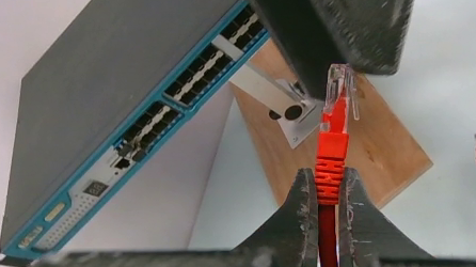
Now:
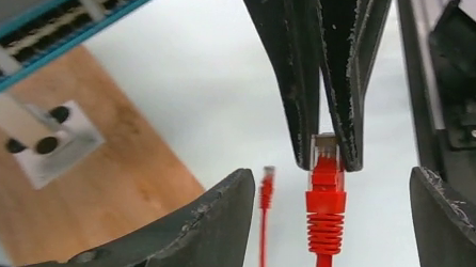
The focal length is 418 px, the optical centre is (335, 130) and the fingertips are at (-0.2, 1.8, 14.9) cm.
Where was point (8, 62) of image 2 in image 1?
[232, 49]
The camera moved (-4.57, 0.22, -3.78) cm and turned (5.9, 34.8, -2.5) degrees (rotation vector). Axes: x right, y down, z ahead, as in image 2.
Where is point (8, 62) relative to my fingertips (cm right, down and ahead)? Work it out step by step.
Same point in image 1: (232, 49)
Lens distortion: small
With the camera's turn undone = (232, 49) rotated by (-5.9, -34.8, 2.5) degrees = (-127, 54)
Shift in x = -127 − 8 = -135 px
Pixels from centre = -127 − 335 = -462 px
Depth = (focal length × move right − pixels from centre × move ahead) / shift = (418 × (-4.57) − (-462) × (-3.78)) / (-135) = (-1910.26 − 1746.36) / (-135) = -3656.62 / (-135) = 27.1 cm
Right of the camera ≈ -21.5 cm
Down from the camera ≈ -4.5 cm
From the fingertips = (right, down, depth) − fingertips = (-21.5, -4.5, 27.1) − (-0.2, 1.8, 14.9) = (-21.3, -6.3, 12.2) cm
Between the fingers? no
